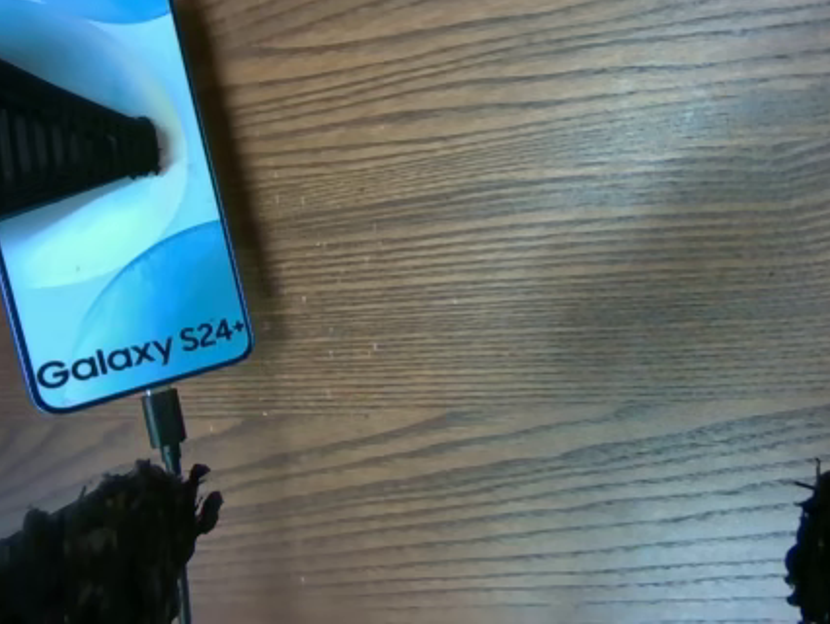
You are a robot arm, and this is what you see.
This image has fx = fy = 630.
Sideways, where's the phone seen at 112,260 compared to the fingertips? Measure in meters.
left 0.140
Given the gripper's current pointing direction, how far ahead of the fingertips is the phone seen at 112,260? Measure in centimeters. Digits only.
13.1
